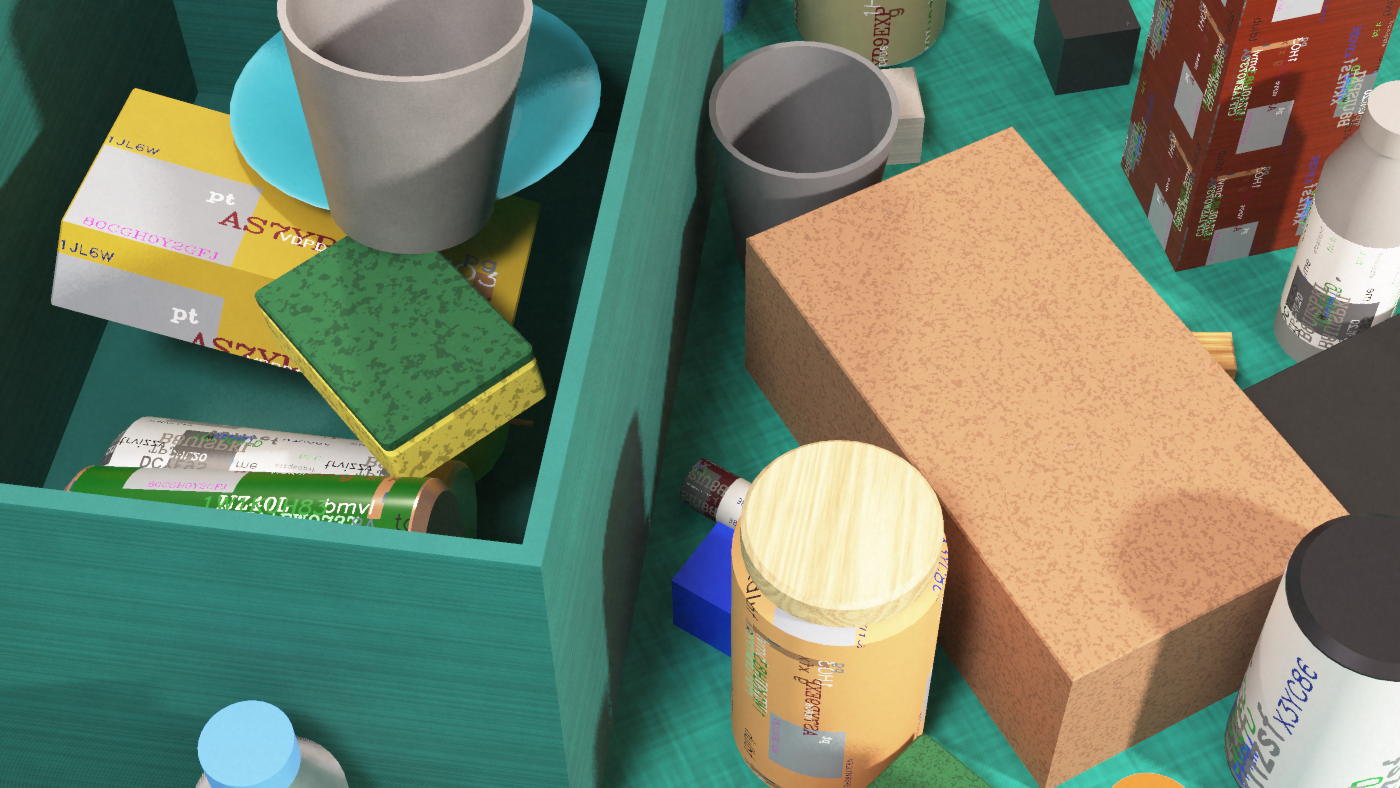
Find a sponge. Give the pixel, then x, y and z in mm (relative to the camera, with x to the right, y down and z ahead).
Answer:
[402, 351], at (-105, -15, 767)

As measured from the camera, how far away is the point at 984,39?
1.062 m

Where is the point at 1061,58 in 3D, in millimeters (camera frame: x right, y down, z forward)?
(169, -157, 1019)

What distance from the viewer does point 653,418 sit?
2.832 ft

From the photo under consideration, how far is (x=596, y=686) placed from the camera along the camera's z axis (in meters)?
0.778

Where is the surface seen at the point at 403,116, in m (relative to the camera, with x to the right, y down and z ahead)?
(-0.101, -0.094, 0.737)

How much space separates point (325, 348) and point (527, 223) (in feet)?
0.431

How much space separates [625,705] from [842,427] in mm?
138

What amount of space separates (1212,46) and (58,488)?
50.8 cm

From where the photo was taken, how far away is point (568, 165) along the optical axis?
1011 millimetres

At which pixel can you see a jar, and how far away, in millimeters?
(834, 614), 707 millimeters

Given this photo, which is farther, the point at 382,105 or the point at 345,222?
the point at 345,222

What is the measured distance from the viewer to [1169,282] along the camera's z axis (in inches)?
38.13

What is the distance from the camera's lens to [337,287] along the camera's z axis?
792 millimetres

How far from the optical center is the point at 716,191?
1004mm

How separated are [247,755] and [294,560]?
76 millimetres

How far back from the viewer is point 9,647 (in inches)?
28.04

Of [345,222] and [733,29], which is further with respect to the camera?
[733,29]

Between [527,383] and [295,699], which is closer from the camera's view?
[295,699]
